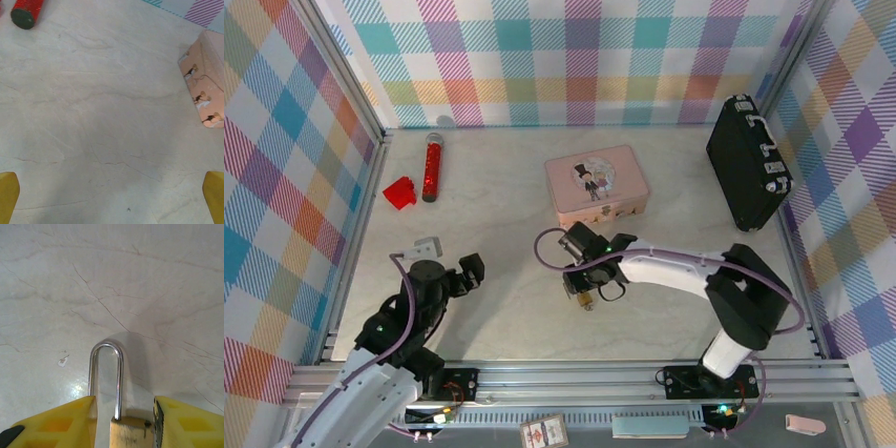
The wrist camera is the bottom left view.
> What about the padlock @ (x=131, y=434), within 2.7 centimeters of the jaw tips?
no
